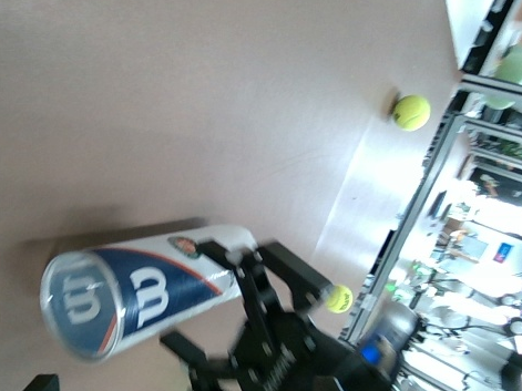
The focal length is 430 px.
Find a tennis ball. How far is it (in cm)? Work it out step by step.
Location: (412, 111)
Opposite edges: (399, 99), (424, 124)
Size in the image = sqrt((424 - 399)**2 + (124 - 99)**2) = 35 px
Real size ~ 6.8 cm
Distance = focal length * real size / size in the image = 430 * 6.8 / 35 = 83.5 cm
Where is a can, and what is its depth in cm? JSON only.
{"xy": [110, 297], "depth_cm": 26.9}
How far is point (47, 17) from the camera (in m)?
0.23
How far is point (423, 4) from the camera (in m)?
0.75
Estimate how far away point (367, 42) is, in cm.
60.6
